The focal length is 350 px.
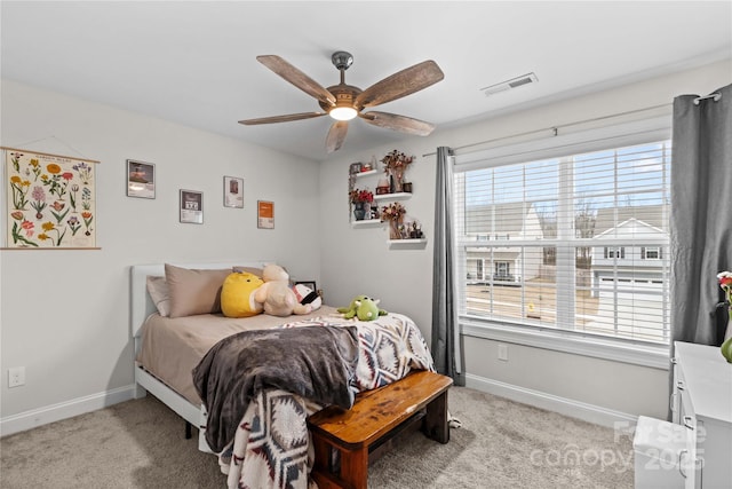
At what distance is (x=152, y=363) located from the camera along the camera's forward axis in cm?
261

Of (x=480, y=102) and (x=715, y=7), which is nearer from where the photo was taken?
(x=715, y=7)

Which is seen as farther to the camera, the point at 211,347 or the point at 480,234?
the point at 480,234

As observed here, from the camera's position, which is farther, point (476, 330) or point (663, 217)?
point (476, 330)

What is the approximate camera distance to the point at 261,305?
290cm

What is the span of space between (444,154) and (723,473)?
268 cm

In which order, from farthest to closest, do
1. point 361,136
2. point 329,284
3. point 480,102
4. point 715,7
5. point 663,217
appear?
point 329,284 → point 361,136 → point 480,102 → point 663,217 → point 715,7

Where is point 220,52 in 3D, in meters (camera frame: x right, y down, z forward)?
(-0.86, -1.13, 2.06)

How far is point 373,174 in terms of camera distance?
3.92m

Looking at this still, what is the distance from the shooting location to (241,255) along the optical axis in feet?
12.2

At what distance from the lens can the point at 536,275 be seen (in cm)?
292

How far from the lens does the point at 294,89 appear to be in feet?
8.25

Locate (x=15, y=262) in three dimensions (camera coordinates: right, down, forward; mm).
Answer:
(-2434, 127, 2418)

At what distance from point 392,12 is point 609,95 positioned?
180 cm

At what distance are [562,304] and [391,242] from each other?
1625mm

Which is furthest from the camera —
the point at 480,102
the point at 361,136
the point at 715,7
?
the point at 361,136

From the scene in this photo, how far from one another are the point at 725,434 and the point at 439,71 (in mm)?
1731

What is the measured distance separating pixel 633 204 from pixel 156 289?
12.3ft

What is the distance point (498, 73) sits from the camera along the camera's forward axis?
2344 mm

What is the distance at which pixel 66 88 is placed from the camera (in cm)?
252

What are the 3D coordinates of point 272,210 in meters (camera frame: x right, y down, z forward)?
(-1.07, -0.40, 4.02)

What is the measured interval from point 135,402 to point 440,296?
2733mm

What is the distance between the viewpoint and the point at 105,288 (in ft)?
9.20
